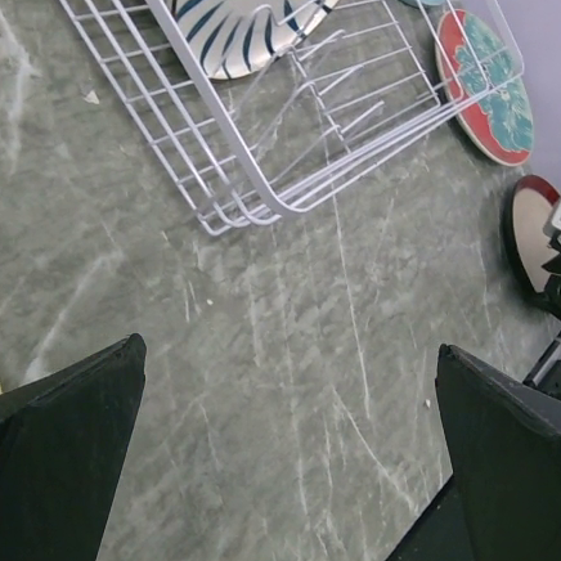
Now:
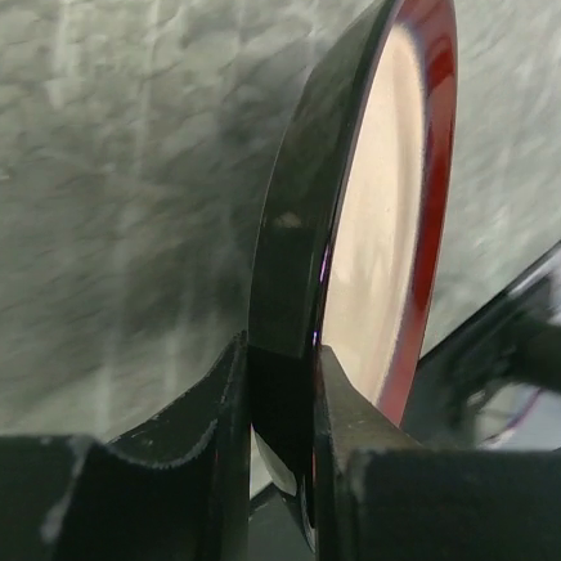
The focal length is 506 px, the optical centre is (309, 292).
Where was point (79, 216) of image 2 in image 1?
[275, 409]
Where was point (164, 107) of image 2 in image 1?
[295, 350]
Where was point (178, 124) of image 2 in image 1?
[303, 354]
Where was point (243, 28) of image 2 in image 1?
[318, 302]
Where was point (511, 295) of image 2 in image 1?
[532, 383]
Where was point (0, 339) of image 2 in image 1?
[258, 471]
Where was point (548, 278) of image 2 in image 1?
out of view
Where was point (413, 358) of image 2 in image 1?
hidden
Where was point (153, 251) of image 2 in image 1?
[307, 416]
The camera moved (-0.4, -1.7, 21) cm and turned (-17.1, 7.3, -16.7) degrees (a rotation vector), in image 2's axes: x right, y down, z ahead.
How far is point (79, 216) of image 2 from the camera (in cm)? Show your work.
In image 1: (275, 409)
Lens distortion: small
Corrected for the turn = (275, 409) rotated by (17.1, -7.3, 16.7) degrees = (201, 234)
Disparity in x = 201 - 79 = 122 px
Pixels from centre = 201 - 309 = -108 px
Depth = (focal length * move right - pixels from centre * move ahead) / disparity = (506 * (-0.4) - (-108) * 21) / 122 = (-202.4 - (-2268)) / 122 = 2065.6 / 122 = 16.9 cm
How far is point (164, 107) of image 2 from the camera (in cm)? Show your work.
In image 1: (295, 350)
Lens distortion: small
Corrected for the turn = (295, 350) rotated by (17.1, -7.3, 16.7) degrees = (236, 183)
Disparity in y = 183 - 107 = 76 px
Pixels from centre = 183 - 292 = -109 px
Depth = (focal length * move down - pixels from centre * move ahead) / disparity = (506 * (-1.7) - (-109) * 21) / 76 = (-860.2 - (-2289)) / 76 = 1428.8 / 76 = 18.8 cm
